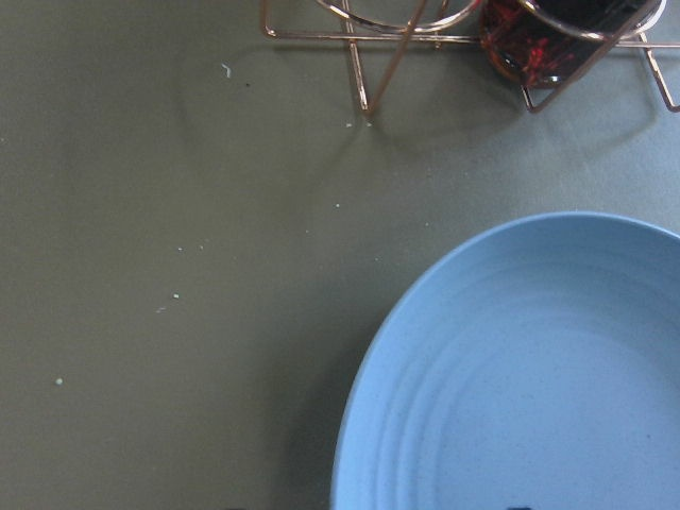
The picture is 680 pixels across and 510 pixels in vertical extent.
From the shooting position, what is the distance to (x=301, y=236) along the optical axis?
0.211 m

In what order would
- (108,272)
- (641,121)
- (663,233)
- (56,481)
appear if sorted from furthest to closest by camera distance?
(641,121) → (663,233) → (108,272) → (56,481)

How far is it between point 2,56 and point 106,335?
0.128 metres

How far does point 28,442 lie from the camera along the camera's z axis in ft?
0.555

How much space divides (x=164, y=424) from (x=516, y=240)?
0.154m

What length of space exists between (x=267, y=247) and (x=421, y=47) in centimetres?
13.5

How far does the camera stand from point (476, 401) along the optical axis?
20.1 centimetres

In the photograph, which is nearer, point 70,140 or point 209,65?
point 70,140

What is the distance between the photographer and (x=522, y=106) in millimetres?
257

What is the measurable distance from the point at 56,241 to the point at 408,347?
141 millimetres

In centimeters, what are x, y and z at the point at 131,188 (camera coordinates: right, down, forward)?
(-8.5, -2.8, 20.2)

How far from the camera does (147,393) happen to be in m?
0.181

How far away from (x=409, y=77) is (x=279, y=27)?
6.8 cm

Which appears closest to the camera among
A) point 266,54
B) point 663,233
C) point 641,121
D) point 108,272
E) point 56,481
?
point 56,481

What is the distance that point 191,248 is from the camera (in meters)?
0.200

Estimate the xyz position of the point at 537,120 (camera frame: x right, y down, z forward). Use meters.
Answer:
(0.102, -0.071, 0.256)

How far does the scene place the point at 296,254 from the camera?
0.208m

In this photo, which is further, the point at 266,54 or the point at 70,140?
the point at 266,54

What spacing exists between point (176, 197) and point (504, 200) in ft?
0.493

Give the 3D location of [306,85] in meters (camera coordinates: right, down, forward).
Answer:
(-0.016, -0.081, 0.233)

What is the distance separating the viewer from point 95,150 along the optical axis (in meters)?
0.203

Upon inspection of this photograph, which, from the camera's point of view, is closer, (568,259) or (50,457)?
(50,457)

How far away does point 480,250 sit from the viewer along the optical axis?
7.70 inches
